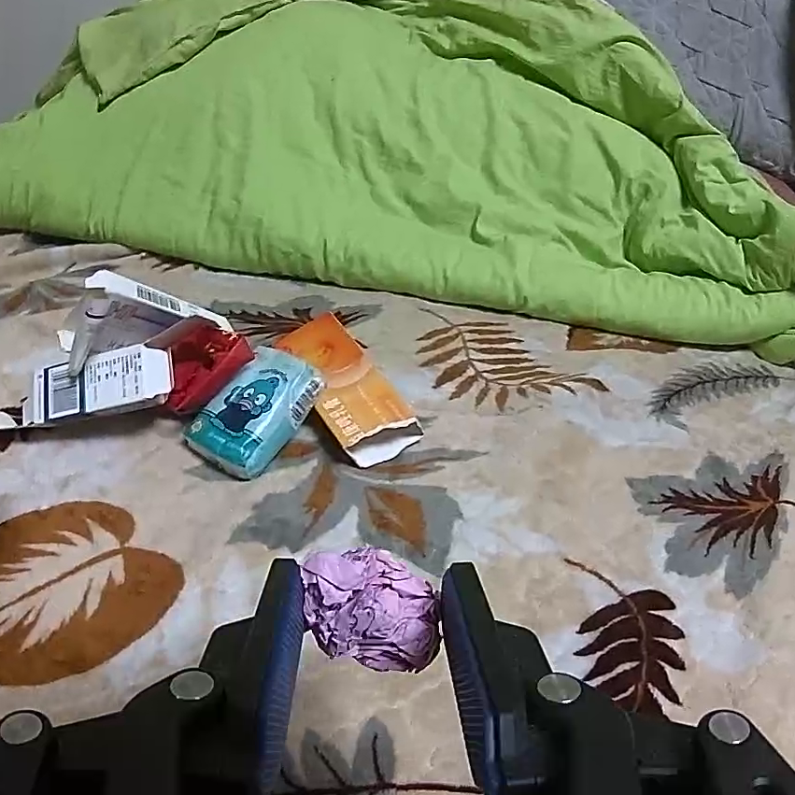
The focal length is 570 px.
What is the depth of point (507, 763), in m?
0.068
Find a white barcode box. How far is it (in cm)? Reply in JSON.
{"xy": [118, 363], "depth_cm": 30.6}
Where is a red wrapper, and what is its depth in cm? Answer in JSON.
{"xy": [211, 359], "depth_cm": 33.8}
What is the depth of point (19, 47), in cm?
79.5
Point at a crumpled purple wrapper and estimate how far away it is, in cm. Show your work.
Location: (375, 620)
Endpoints: (368, 546), (371, 669)
Span in the image = √((371 − 368)² + (669 − 546)²) = 123 px
True span ≈ 2.7 cm
Depth = focal length × true span ÷ span in the image = 570 × 2.7 ÷ 123 = 12.5 cm
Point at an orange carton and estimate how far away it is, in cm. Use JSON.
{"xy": [356, 382], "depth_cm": 34.7}
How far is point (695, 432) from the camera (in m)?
0.396
